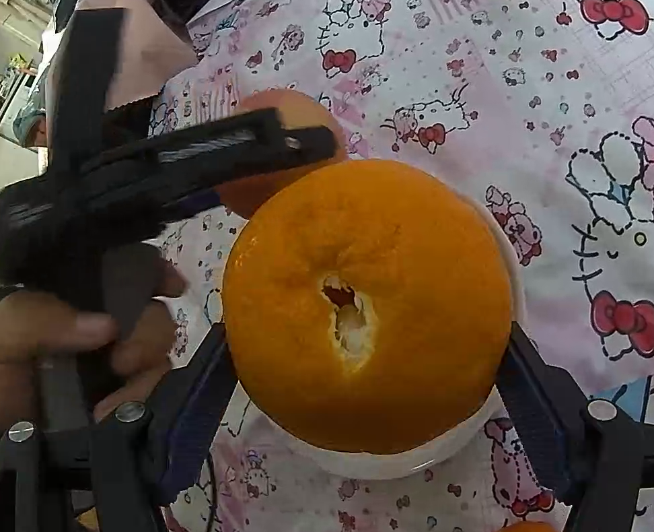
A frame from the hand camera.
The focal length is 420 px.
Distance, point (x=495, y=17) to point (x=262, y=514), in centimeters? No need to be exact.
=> ~44 cm
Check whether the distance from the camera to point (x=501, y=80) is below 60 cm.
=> yes
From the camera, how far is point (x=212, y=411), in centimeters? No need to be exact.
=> ~9 cm
